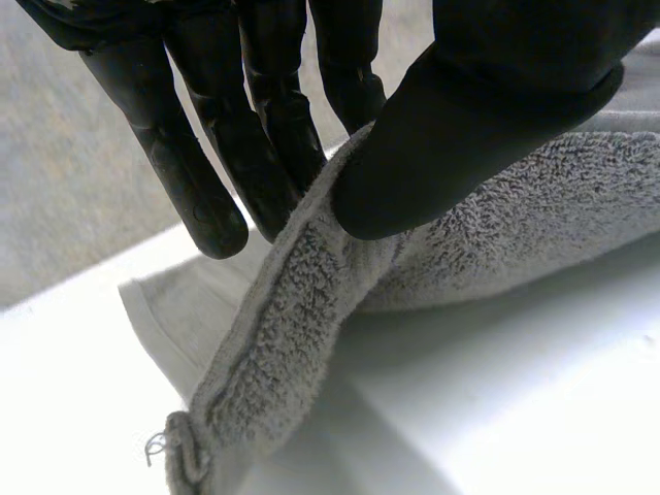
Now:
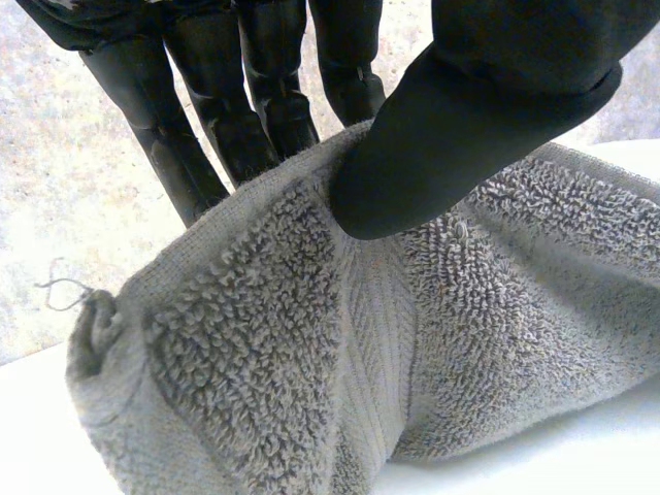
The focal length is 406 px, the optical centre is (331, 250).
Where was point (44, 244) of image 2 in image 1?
out of view
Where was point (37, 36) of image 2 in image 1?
out of view
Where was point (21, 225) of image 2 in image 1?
out of view
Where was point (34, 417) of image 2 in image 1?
[9, 360]
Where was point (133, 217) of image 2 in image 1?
[72, 169]
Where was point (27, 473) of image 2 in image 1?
[10, 400]
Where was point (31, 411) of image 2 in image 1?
[5, 357]
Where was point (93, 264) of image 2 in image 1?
[41, 221]
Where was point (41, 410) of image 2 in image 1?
[15, 354]
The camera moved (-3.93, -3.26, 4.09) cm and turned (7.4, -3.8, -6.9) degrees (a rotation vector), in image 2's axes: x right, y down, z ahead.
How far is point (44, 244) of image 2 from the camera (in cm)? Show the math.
Match in image 1: out of view, so can't triangulate
Depth ~ 52.8 cm
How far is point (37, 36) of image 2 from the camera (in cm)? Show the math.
Match in image 1: out of view, so can't triangulate
Depth ~ 48.4 cm
